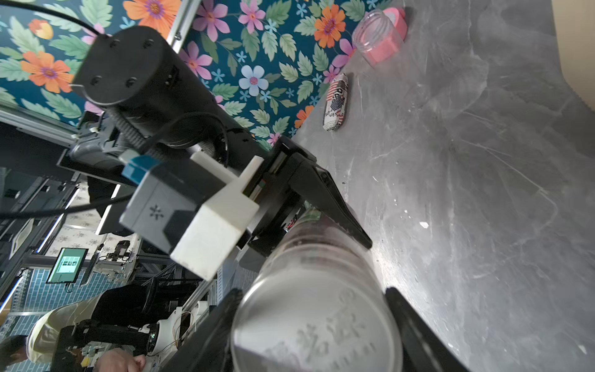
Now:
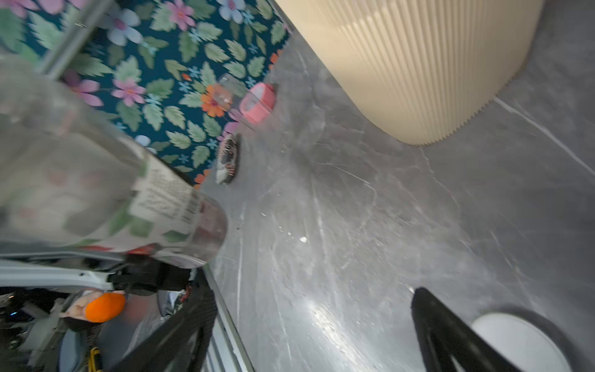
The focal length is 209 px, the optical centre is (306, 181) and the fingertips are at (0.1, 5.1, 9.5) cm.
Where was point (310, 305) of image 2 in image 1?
[422, 292]
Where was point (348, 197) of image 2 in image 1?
[504, 199]
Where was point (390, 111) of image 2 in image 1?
out of view
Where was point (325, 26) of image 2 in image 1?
out of view
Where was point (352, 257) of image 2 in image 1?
[492, 272]
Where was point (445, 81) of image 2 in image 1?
out of view
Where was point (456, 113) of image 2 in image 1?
out of view
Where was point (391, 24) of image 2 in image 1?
out of view
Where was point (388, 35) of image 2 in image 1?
out of view
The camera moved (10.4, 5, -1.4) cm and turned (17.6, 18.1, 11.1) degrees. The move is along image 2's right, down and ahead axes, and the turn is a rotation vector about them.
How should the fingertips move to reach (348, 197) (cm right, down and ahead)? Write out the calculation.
In image 1: (504, 199)
Lens distortion: small
With the camera's turn undone = (504, 199) rotated by (-17.6, -18.1, -11.1) degrees = (416, 229)
Parallax in x = 416 - 348 = 68 px
Pixels from centre = 416 - 306 = 110 px
Depth = (focal length * move right - pixels from centre * move ahead) / parallax = (209 * 10.4 - 110 * (-1.4)) / 68 = (2173.6 - (-154)) / 68 = 2327.6 / 68 = 34.2 cm
Right of the camera: about 6.7 cm
Down from the camera: about 2.4 cm
Offset = (right, down, depth) - fingertips = (6.7, 2.4, 34.2) - (0.1, 5.1, 9.5) = (6.6, -2.7, 24.7) cm
If I closed now, would that point be between the fingertips? no
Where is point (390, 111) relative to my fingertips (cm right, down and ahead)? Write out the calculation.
In image 1: out of view, so can't triangulate
Depth: about 25.5 cm
Right of the camera: about 10.1 cm
Down from the camera: about -7.9 cm
Offset = (right, down, depth) - fingertips = (10.1, -7.9, 25.5) - (0.1, 5.1, 9.5) = (10.0, -13.0, 16.0) cm
If I closed now, would that point be between the fingertips? no
